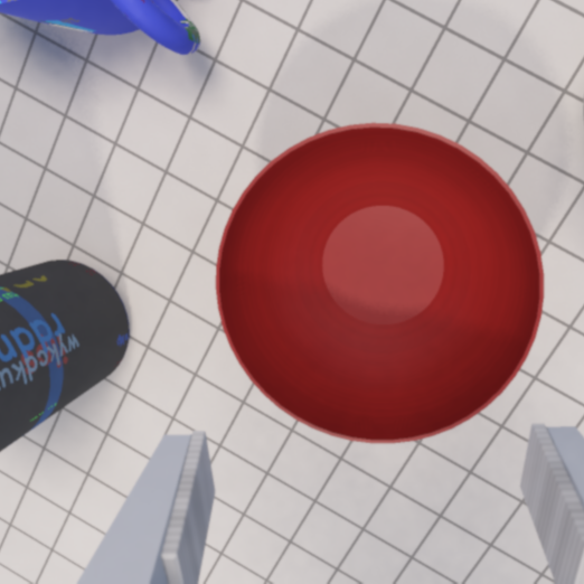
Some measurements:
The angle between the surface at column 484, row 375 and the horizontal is 74°.
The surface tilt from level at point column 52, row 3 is 88°.
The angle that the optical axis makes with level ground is 72°.
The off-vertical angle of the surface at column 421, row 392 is 29°.
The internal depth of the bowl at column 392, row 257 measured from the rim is 5 cm.
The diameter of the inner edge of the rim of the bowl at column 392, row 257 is 12 cm.
